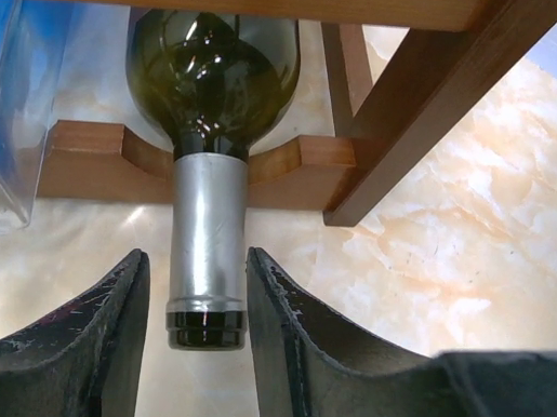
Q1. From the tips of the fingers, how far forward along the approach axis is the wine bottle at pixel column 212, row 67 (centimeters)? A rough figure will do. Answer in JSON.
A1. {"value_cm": 7}

